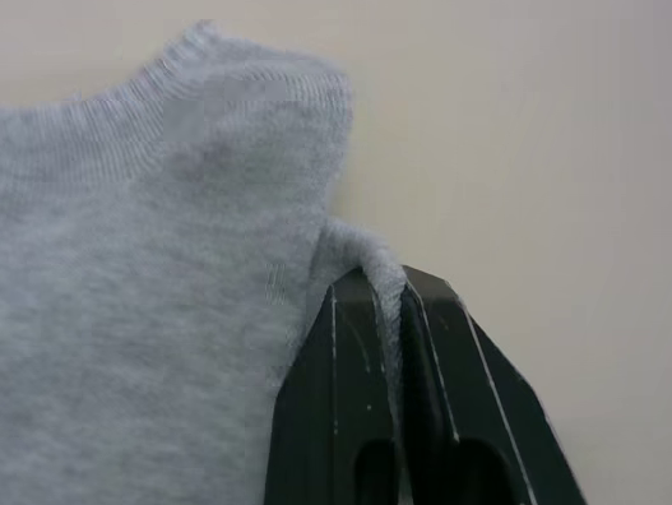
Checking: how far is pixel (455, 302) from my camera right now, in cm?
roughly 7.5 centimeters
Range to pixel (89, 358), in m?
roughly 0.081 meters
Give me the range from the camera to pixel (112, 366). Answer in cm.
roughly 8.1 centimeters
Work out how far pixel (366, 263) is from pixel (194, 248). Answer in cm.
roughly 3.3 centimeters
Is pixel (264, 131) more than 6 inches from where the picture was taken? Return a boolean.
false
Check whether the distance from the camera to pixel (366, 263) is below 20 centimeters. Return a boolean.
true
